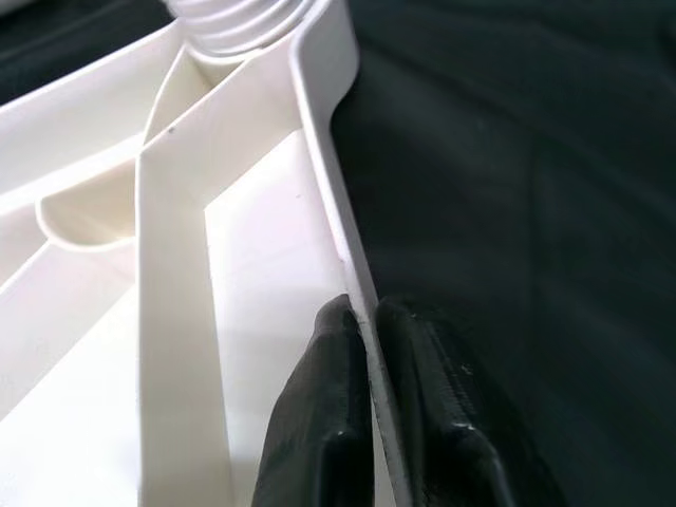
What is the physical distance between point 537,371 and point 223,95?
0.129 meters

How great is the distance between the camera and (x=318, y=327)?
87mm

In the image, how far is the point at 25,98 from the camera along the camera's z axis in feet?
0.617

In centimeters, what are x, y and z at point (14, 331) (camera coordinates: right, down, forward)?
(-12.2, 2.7, 15.7)

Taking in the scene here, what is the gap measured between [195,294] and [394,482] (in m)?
0.097

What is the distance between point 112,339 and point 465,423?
5.74 inches

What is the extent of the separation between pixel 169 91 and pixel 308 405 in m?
0.146

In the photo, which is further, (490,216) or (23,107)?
(23,107)

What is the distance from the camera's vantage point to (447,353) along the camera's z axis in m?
0.069

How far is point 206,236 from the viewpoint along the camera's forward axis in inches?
6.44

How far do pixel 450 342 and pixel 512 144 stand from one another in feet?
0.312

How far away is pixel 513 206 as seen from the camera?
0.431 ft

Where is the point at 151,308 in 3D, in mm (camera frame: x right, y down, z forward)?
(-57, 16, 128)

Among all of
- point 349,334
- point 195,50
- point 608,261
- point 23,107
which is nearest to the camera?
point 349,334

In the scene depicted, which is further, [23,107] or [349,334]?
[23,107]

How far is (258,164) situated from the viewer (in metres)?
0.166

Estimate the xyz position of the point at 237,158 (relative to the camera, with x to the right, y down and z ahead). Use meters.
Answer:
(-0.040, -0.038, 0.163)

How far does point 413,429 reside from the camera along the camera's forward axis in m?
0.069

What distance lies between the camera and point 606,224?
0.393 feet

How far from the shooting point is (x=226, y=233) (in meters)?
0.161

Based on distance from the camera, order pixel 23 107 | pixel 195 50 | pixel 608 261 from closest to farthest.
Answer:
pixel 608 261, pixel 195 50, pixel 23 107

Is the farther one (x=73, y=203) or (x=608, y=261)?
(x=73, y=203)
